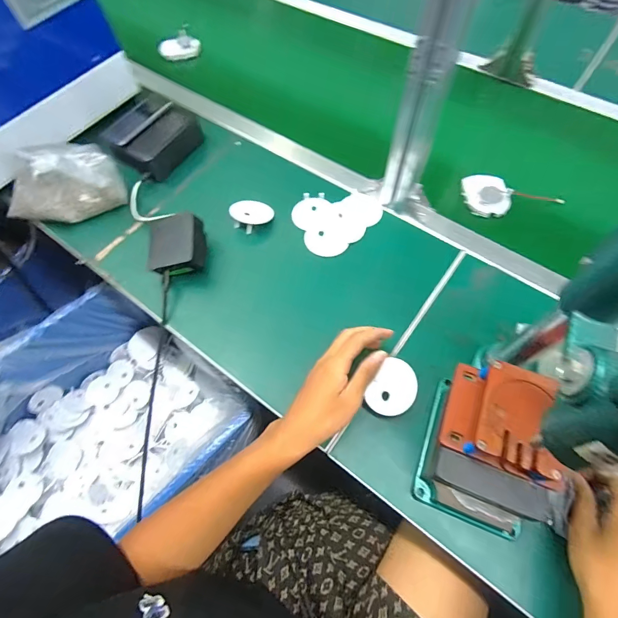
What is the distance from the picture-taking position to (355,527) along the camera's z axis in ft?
1.682

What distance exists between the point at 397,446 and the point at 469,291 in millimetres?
237

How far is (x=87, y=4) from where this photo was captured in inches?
21.16

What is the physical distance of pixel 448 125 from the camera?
2.870 ft

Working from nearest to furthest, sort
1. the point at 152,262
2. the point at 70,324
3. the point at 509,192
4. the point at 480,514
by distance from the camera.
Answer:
the point at 480,514, the point at 152,262, the point at 509,192, the point at 70,324

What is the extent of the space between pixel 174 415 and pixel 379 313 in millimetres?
499

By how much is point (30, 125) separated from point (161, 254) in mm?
334

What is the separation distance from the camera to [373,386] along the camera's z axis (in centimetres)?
40.2

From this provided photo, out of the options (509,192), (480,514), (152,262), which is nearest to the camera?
(480,514)

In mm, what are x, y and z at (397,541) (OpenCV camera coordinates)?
(120, 315, 490)

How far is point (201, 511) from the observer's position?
35.6 centimetres

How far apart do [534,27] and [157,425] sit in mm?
1046

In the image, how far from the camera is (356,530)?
510 mm

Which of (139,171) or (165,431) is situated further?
(165,431)

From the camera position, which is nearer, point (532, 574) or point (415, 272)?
point (532, 574)

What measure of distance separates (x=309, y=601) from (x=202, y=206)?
0.584m

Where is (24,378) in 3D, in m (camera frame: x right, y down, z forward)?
(-0.526, 0.129, 0.667)

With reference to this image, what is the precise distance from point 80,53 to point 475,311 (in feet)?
2.380

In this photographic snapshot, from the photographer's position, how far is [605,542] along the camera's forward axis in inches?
12.45

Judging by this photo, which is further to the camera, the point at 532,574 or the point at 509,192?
the point at 509,192

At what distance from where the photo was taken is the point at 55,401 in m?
0.765

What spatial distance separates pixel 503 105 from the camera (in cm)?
79.3

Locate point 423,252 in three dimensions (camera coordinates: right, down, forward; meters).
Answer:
(0.167, -0.083, 0.527)
